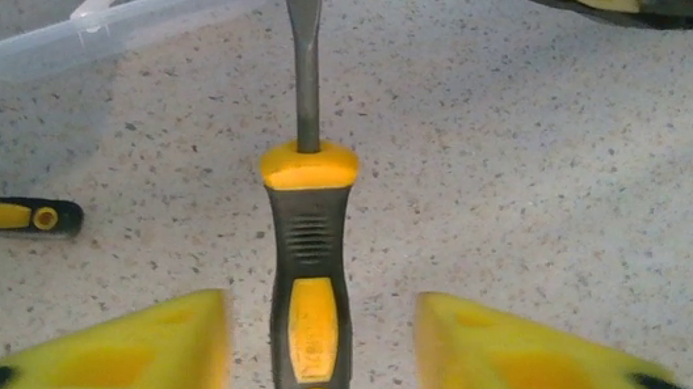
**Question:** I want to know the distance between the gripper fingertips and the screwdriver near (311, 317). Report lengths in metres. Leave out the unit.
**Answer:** 0.007

